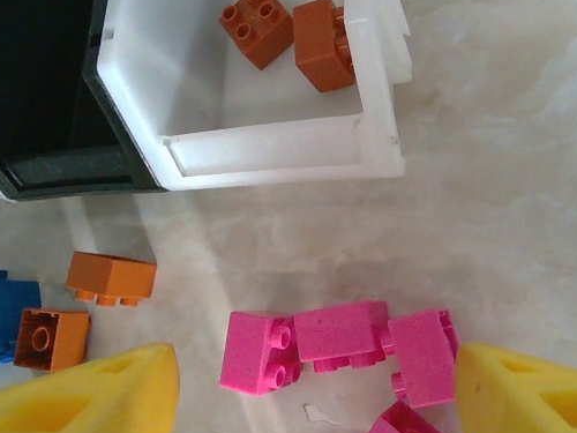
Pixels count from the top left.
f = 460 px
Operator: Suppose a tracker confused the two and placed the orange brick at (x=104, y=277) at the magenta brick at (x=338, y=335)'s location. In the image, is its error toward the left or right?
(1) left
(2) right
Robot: (2) right
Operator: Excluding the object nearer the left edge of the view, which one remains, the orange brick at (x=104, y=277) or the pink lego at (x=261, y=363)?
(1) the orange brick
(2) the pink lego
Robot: (2) the pink lego
